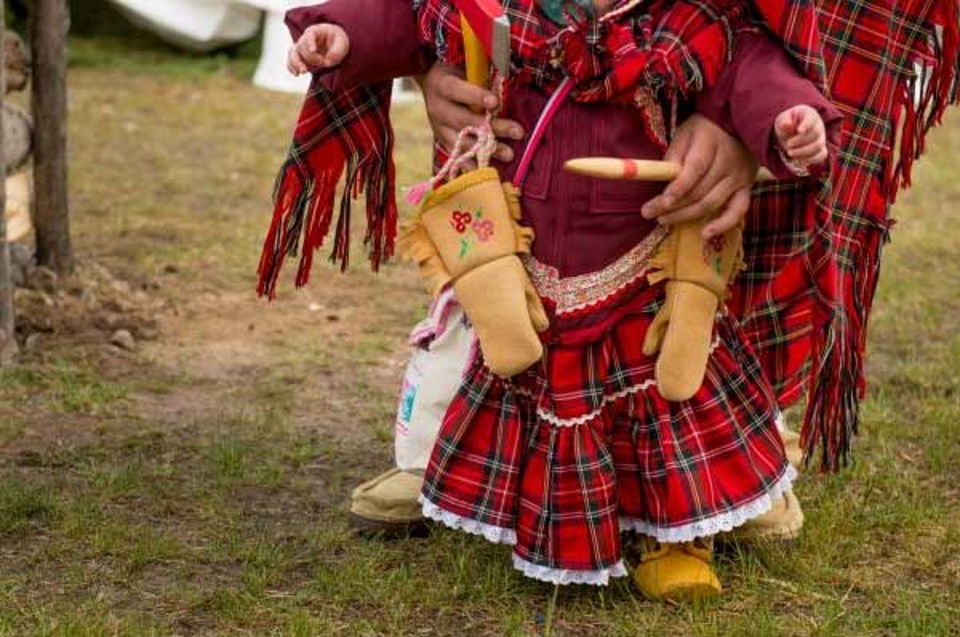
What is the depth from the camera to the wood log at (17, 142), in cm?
851.3
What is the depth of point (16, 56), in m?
8.513
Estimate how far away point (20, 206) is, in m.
8.604
